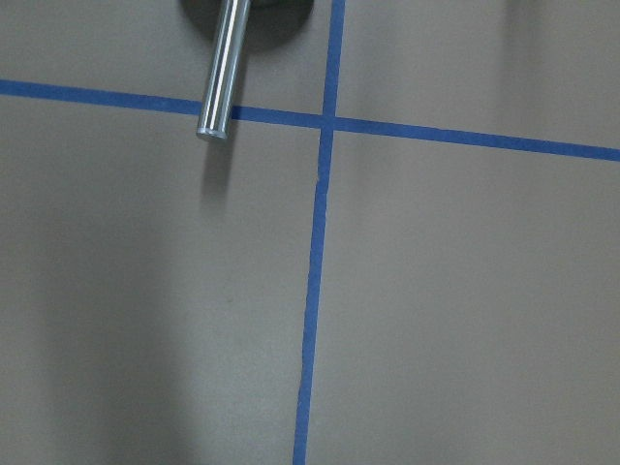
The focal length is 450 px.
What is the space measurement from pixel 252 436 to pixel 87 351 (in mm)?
136

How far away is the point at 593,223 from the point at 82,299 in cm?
40.3

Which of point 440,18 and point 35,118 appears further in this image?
point 440,18

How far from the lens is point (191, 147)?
32.1 centimetres

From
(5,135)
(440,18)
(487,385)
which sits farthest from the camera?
(487,385)

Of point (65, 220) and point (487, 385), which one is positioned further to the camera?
point (487, 385)

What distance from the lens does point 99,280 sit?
31.8 cm

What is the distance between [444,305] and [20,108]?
33.9 cm

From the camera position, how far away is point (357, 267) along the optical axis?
0.344 metres

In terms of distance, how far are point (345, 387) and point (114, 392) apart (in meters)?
0.171

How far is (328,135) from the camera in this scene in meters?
0.335

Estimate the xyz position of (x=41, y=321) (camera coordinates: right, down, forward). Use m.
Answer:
(-0.189, 0.063, 0.314)

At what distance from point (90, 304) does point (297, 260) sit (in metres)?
0.151

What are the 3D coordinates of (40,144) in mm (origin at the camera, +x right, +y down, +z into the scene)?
(-186, -59, 307)

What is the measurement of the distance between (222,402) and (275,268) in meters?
0.108

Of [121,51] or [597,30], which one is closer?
[121,51]

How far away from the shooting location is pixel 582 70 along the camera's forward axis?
0.361 metres

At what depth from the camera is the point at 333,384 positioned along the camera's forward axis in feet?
1.139

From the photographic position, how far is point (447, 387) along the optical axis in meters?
0.361

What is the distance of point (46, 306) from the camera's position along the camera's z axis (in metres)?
0.314

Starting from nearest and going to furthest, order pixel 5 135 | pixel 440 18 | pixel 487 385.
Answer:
pixel 5 135
pixel 440 18
pixel 487 385

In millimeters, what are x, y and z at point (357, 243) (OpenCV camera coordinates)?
(36, 10, 343)

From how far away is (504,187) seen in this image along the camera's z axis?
1.171 feet
